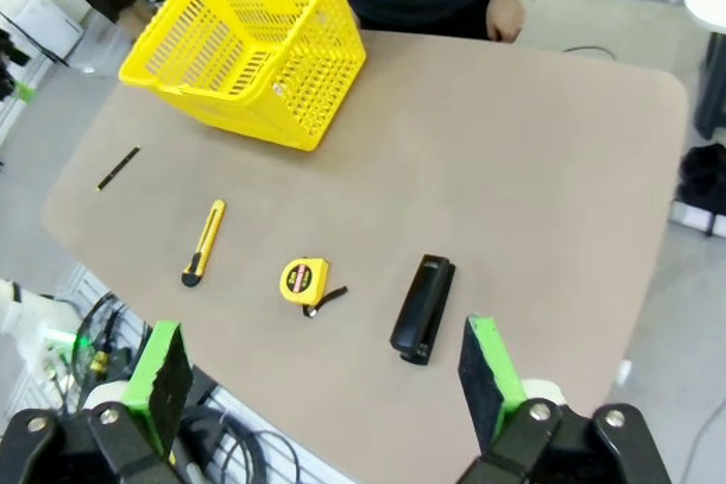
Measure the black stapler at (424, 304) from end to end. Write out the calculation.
Real size ≈ 11.7 cm
Edge pixels: (406, 359), (440, 257)
Apparent size = √((440 − 406)² + (359 − 257)²) = 108 px
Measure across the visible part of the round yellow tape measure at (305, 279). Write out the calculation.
Real size ≈ 7.0 cm
Edge pixels: (292, 261), (323, 304)
Apparent size = √((323 − 292)² + (304 − 261)²) = 53 px
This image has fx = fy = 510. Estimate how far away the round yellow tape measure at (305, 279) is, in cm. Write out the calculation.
Depth = focal length × real size / apparent size = 510 × 7.0 / 53 = 67.4 cm
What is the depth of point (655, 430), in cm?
96.5
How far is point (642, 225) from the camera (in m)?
0.475
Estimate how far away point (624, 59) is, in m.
1.530
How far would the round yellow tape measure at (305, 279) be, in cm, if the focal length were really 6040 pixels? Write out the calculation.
Depth = focal length × real size / apparent size = 6040 × 7.0 / 53 = 797.7 cm
